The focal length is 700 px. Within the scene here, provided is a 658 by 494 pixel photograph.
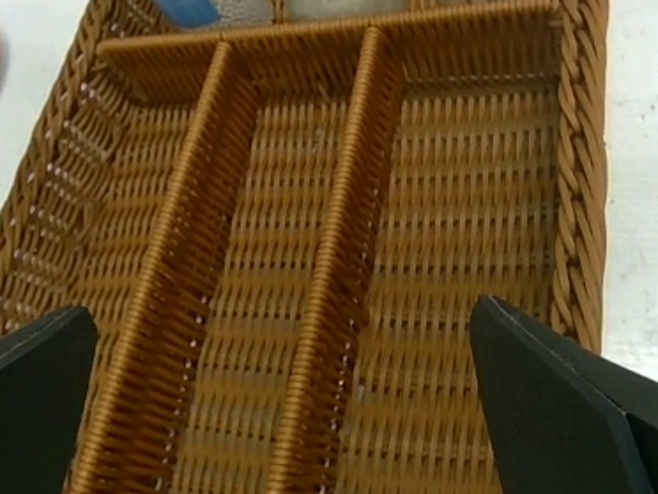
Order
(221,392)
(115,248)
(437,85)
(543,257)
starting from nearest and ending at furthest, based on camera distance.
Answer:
(543,257)
(221,392)
(437,85)
(115,248)

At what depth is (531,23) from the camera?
1.028 feet

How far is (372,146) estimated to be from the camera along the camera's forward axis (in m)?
0.330

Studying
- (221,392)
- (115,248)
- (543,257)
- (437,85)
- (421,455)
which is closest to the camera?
(421,455)

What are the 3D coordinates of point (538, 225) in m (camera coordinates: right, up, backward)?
(0.094, 0.010, -0.316)

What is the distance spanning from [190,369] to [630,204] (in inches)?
8.61

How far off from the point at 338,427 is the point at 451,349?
6.0 cm

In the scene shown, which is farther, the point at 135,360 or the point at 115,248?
the point at 115,248

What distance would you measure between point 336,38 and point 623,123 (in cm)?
14.4

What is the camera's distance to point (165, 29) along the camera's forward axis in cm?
45.6

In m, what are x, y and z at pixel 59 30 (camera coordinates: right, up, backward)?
(-0.207, 0.165, -0.519)

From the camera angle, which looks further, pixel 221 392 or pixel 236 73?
pixel 236 73

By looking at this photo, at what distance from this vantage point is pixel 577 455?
9.2 centimetres

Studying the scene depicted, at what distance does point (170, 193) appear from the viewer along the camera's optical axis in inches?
12.94

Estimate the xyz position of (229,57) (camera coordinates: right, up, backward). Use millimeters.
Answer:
(-53, 100, -363)

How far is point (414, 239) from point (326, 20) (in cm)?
11.8

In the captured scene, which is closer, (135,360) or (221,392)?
(135,360)

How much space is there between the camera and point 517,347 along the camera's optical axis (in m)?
0.117

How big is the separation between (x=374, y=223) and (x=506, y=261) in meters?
0.064

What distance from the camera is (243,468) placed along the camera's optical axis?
0.314 metres

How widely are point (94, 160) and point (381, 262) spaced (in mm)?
189

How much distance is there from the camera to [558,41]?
317 millimetres

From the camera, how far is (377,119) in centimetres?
33.4
